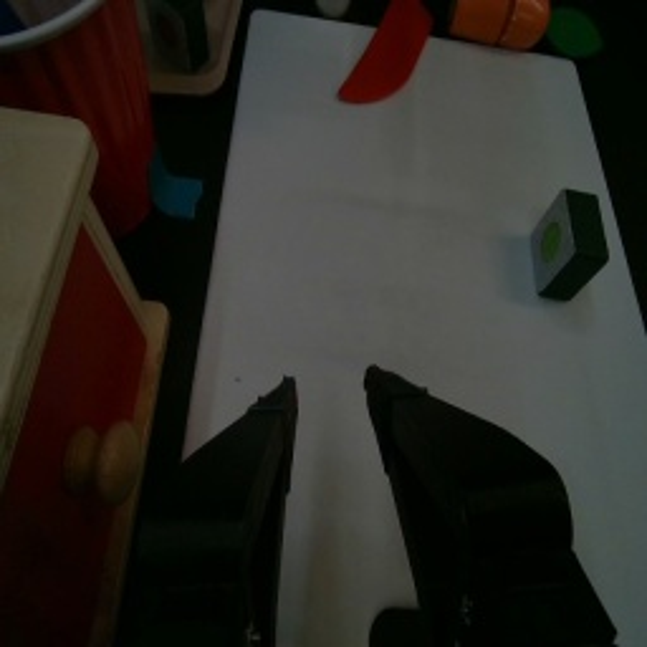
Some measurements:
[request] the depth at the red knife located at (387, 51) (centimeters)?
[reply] I'd estimate 29.5 centimeters.
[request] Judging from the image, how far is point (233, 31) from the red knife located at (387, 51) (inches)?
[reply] 4.6 inches
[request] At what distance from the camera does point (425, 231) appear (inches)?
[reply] The camera is 9.6 inches from point (425, 231).
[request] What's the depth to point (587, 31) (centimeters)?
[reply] It's roughly 31.9 centimeters from the lens.
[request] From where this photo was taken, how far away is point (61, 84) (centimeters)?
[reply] Roughly 15.3 centimeters from the viewpoint.
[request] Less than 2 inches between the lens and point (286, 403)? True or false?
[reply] false
